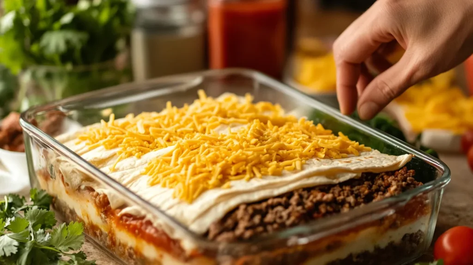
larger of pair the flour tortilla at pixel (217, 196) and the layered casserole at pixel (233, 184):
layered casserole
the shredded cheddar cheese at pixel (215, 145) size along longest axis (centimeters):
24.2
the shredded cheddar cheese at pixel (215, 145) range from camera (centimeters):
69.9
